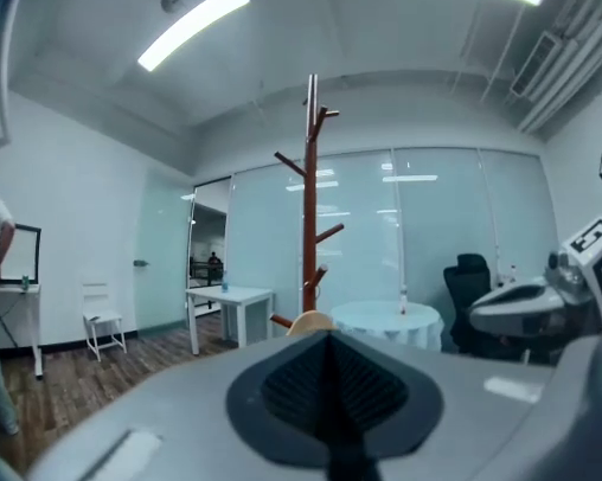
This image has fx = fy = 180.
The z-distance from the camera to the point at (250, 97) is 226 centimeters.
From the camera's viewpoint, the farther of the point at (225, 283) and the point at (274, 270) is the point at (274, 270).
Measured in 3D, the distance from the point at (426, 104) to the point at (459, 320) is 261 centimeters.
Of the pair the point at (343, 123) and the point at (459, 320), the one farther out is the point at (343, 123).
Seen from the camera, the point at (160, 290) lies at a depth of 230 centimeters.
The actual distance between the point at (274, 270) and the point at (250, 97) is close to 253 centimeters.
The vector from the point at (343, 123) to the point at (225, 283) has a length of 240 centimeters.
